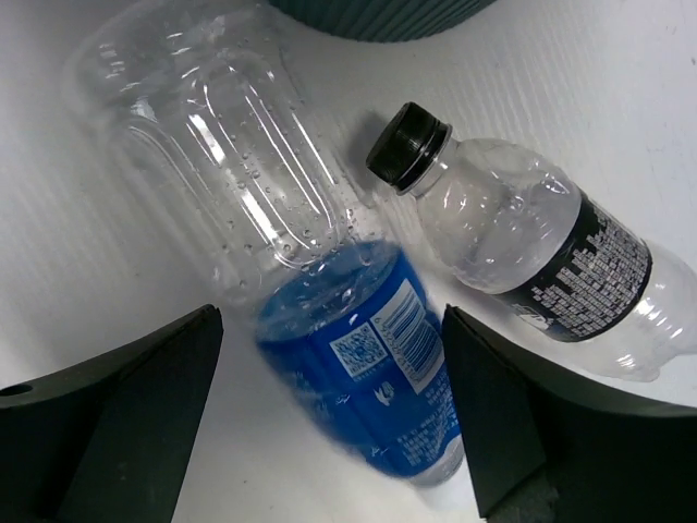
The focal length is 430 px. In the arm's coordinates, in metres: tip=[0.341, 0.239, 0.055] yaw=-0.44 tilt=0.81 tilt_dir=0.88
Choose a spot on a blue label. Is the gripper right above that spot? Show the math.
Blue label: pixel (368, 376)
Going straight down, the gripper lands at: (330, 315)
Gap right in the picture: about 0.008 m
Gap up in the picture: about -0.016 m
Picture right, in the arm's axes = (cos(yaw), sin(yaw)) = (cos(-0.44), sin(-0.44)) = (0.905, -0.426)
Picture up, in the arm's axes = (-sin(yaw), cos(yaw)) = (0.426, 0.905)
Move = gap right * picture right + gap up * picture up = 0.008 * (0.905, -0.426) + (-0.016) * (0.426, 0.905) = (0.000, -0.018) m
Goal = tip + move = (0.341, 0.239) + (0.000, -0.018) = (0.341, 0.221) m
Length of the move = sqrt(0.000^2 + (-0.018)^2) = 0.018 m
Lined up (within 0.02 m)? 0.018 < 0.02, so yes
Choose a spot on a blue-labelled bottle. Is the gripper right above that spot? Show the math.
Blue-labelled bottle: pixel (182, 92)
Going straight down, the gripper lands at: (330, 315)
Gap right in the picture: about -0.051 m
Gap up in the picture: about 0.082 m
Picture right, in the arm's axes = (cos(yaw), sin(yaw)) = (cos(-0.44), sin(-0.44)) = (0.905, -0.426)
Picture up, in the arm's axes = (-sin(yaw), cos(yaw)) = (0.426, 0.905)
Move = gap right * picture right + gap up * picture up = -0.051 * (0.905, -0.426) + 0.082 * (0.426, 0.905) = (-0.011, 0.096) m
Goal = tip + move = (0.341, 0.239) + (-0.011, 0.096) = (0.330, 0.335) m
Length of the move = sqrt((-0.011)^2 + 0.096^2) = 0.097 m
Lined up (within 0.02 m)? 0.097 >= 0.02, so no
